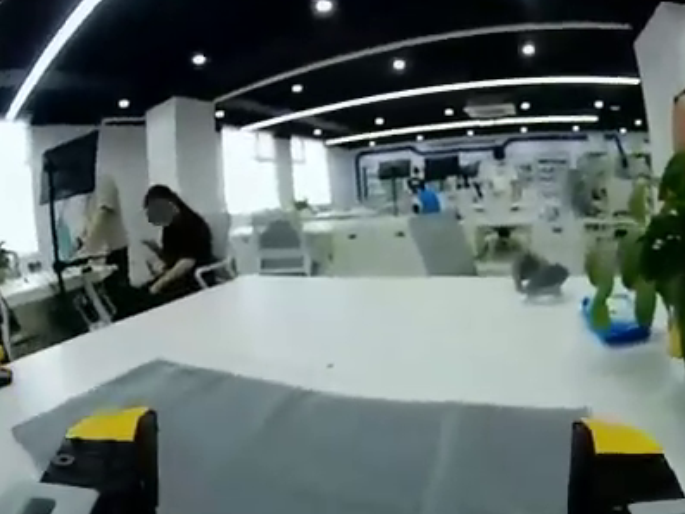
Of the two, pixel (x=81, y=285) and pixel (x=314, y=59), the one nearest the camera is pixel (x=81, y=285).
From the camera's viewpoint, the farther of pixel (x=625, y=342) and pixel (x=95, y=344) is pixel (x=95, y=344).
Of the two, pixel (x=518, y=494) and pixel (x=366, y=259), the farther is pixel (x=366, y=259).
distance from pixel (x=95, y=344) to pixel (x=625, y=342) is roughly 107 centimetres
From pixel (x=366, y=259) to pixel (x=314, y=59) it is 247 centimetres.
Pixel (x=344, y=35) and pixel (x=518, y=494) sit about 387 centimetres from each other.
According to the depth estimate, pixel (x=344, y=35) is 322 centimetres from the camera.
